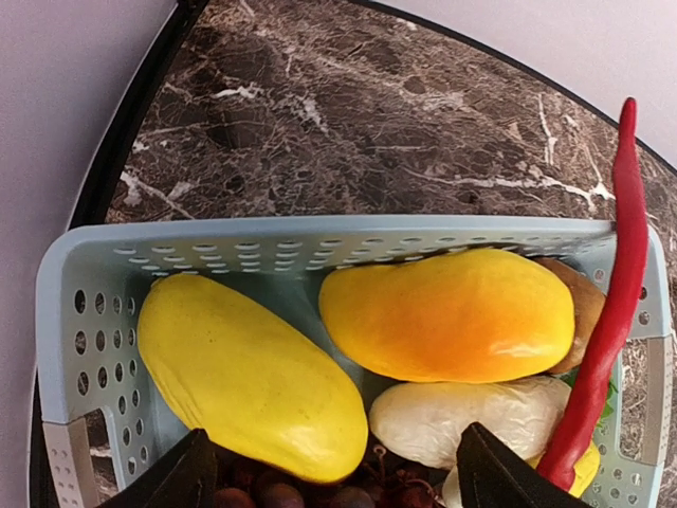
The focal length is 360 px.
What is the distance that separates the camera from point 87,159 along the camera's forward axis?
0.723ft

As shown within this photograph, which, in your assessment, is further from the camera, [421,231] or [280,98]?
[280,98]

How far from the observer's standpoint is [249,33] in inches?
8.56

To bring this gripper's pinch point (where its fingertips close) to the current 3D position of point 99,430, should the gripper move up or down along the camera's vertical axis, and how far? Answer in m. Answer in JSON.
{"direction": "down", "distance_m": 0.044}

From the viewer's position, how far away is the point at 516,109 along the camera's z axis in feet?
0.810

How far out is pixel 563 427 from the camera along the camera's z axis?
130 millimetres

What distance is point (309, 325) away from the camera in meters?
0.184

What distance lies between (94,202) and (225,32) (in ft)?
0.506

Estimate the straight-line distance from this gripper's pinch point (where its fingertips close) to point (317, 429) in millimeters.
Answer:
37

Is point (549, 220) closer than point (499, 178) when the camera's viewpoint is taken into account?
Yes

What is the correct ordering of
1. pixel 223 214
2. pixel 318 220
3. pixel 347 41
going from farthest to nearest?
pixel 347 41, pixel 223 214, pixel 318 220

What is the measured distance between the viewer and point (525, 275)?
0.133m

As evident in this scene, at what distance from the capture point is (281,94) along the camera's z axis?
212 millimetres

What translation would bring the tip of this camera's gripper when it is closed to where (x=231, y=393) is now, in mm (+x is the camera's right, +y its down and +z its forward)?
(-39, -3, 33)

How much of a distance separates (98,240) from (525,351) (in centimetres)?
16.0

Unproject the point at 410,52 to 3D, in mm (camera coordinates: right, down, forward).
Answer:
(61, -151, 237)

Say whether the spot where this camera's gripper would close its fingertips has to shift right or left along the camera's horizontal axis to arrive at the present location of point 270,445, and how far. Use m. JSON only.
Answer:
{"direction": "left", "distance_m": 0.025}

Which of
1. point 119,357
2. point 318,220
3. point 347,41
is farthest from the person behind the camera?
point 347,41

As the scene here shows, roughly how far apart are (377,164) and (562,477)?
0.200 m

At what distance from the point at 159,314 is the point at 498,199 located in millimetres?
215

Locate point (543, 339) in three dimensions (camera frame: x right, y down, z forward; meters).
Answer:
(0.085, 0.033, 0.124)

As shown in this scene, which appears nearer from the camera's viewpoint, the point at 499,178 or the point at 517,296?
the point at 517,296

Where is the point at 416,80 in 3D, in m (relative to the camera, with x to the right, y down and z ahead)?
(0.061, -0.123, 0.232)

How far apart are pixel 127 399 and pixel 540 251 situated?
21.5 centimetres

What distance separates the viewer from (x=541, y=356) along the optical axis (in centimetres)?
12.5

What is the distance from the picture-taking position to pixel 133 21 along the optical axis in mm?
209

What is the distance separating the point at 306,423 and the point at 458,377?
0.214ft
